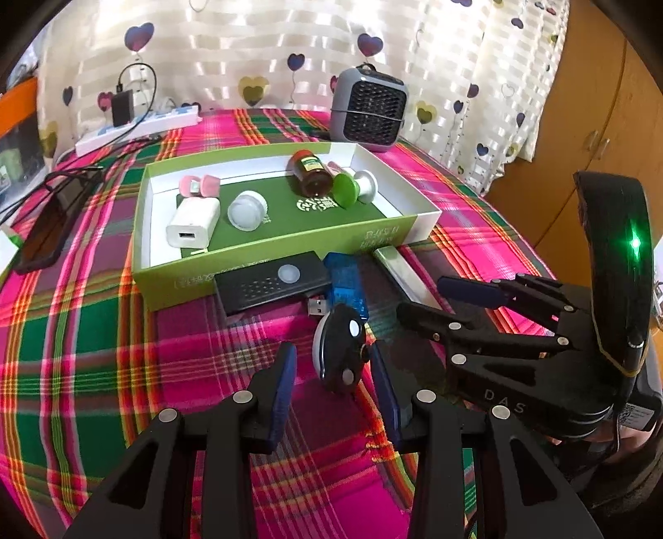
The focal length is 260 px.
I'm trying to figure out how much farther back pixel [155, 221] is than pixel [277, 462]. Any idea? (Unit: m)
0.077 m more distance.
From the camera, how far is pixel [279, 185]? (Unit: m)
The depth is 0.239 m.
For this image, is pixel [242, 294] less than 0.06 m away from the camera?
No
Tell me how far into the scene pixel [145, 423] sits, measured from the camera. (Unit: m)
Maybe 0.088 m.
